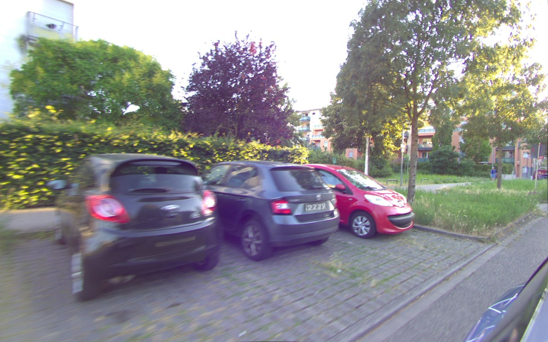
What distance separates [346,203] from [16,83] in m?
11.4

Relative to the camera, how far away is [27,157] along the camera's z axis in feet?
22.3

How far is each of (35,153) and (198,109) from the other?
232 inches

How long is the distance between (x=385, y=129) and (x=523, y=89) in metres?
7.41

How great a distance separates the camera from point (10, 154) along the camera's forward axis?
260 inches

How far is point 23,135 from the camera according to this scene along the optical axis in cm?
680

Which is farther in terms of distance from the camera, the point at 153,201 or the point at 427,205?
the point at 427,205

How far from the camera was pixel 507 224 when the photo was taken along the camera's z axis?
23.5 ft

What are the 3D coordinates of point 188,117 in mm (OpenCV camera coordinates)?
(-3886, -2298, 13412)

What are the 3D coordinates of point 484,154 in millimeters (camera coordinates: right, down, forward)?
(34036, -2049, 45069)

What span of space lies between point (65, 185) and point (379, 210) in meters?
5.49

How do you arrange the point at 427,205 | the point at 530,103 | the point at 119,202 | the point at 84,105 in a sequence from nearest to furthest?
the point at 119,202 < the point at 427,205 < the point at 84,105 < the point at 530,103

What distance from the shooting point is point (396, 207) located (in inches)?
228

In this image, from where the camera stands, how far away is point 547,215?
9.60 metres

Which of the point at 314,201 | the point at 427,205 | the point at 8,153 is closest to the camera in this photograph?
the point at 314,201

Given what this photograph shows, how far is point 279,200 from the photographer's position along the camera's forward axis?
416 centimetres

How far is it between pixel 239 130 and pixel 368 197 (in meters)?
8.87

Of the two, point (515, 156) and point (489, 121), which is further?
point (515, 156)

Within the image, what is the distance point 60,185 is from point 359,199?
5326 mm

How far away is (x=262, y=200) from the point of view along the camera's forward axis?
14.0 feet

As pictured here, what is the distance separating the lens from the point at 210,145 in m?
9.92

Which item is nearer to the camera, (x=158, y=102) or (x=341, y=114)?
(x=341, y=114)

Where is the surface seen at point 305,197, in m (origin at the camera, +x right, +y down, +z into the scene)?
(0.52, 0.43, 4.19)
